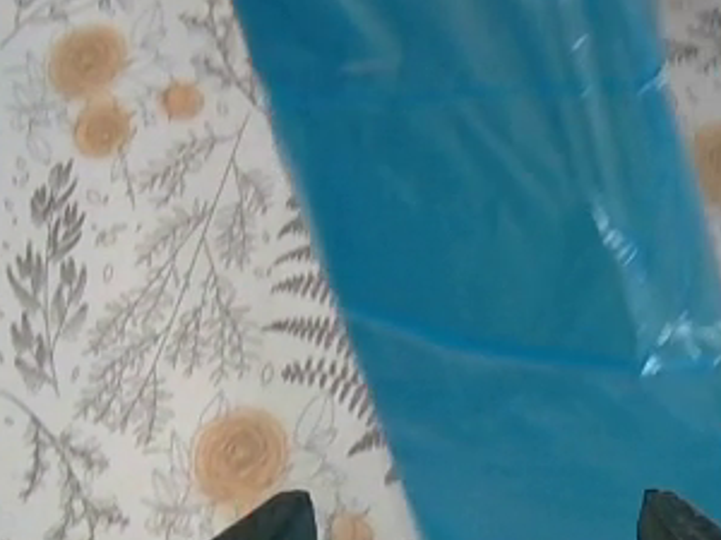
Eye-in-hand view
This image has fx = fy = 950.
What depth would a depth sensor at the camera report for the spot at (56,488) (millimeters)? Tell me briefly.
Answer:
The depth is 396 mm.
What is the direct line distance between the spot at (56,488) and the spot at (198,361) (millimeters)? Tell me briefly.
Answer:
It comes to 77 mm.
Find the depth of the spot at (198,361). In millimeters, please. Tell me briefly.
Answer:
Roughly 406 mm from the viewpoint.
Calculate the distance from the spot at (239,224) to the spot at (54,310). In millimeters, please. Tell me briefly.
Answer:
Somewhere around 88 mm.
